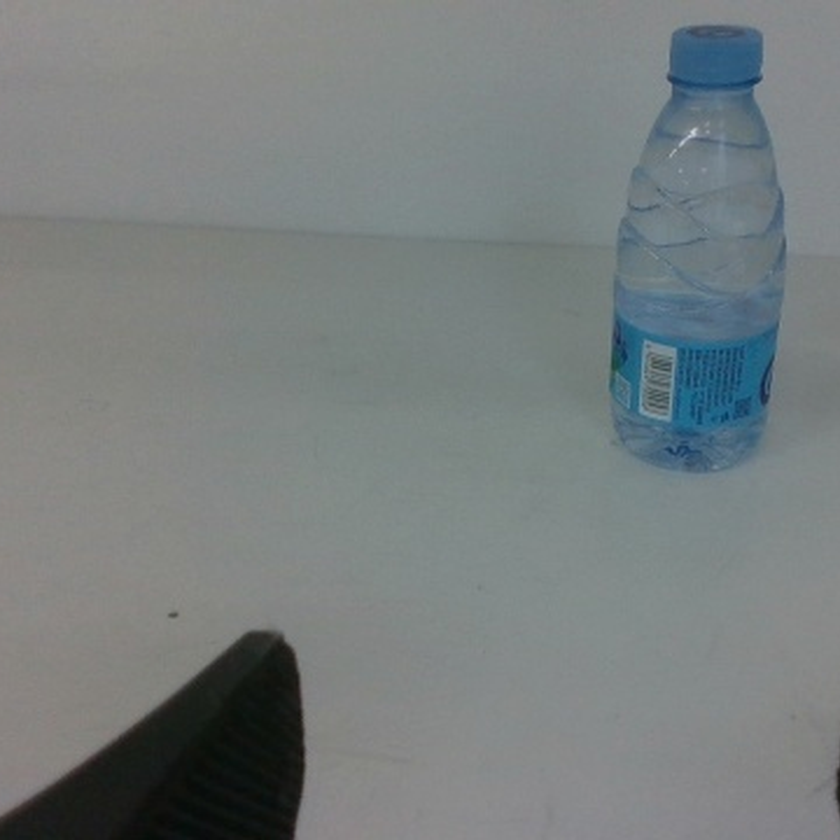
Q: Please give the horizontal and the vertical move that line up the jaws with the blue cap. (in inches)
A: 2.2 inches to the right; 2.5 inches up.
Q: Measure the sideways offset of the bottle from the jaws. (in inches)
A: 2.2 inches to the right.
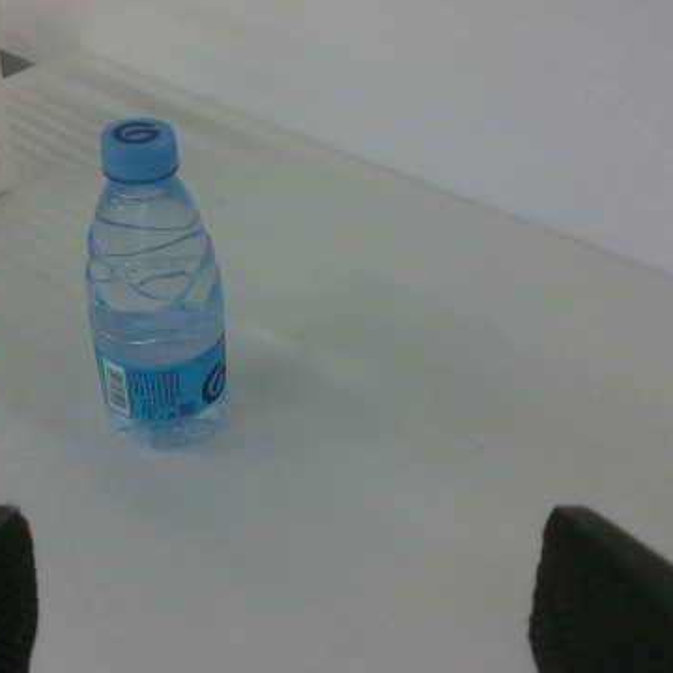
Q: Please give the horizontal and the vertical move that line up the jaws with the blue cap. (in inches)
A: 2.0 inches to the left; 1.0 inches up.
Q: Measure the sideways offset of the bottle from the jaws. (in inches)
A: 1.9 inches to the left.
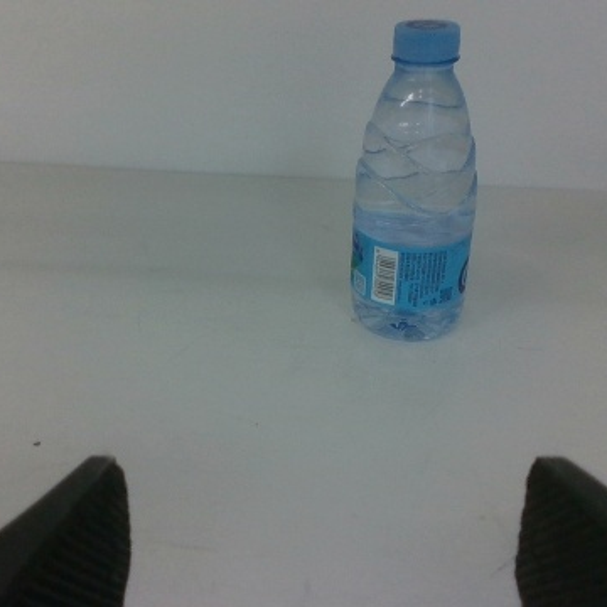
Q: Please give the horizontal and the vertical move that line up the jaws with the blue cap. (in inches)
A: 2.2 inches to the right; 2.5 inches up.
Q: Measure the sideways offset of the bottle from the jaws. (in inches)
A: 2.2 inches to the right.
